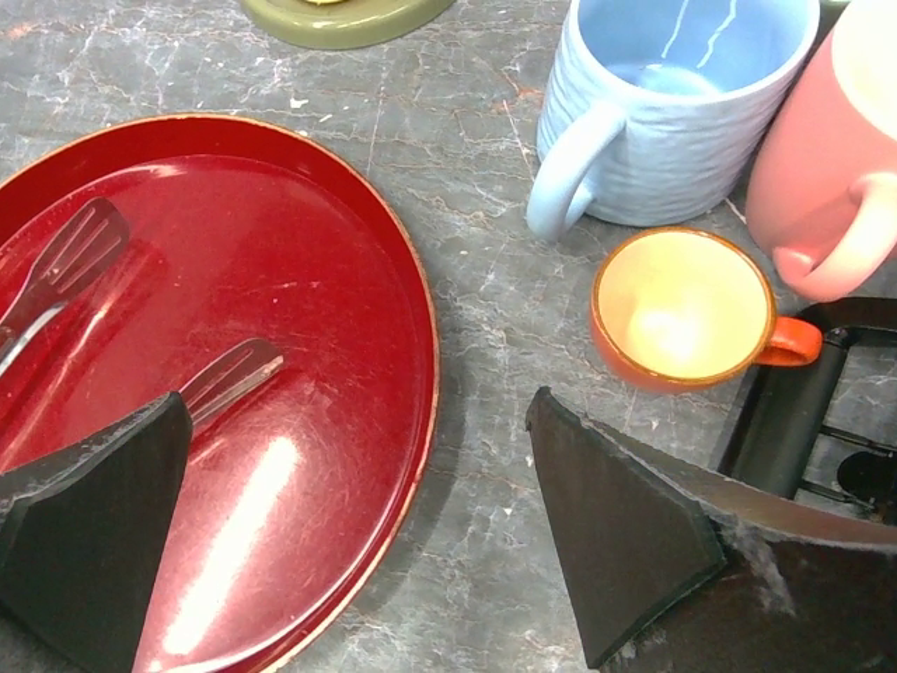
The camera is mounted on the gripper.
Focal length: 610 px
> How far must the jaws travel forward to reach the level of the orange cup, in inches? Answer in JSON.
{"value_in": 2.9}
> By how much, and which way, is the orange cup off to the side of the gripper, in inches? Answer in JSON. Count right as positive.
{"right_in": 4.9}
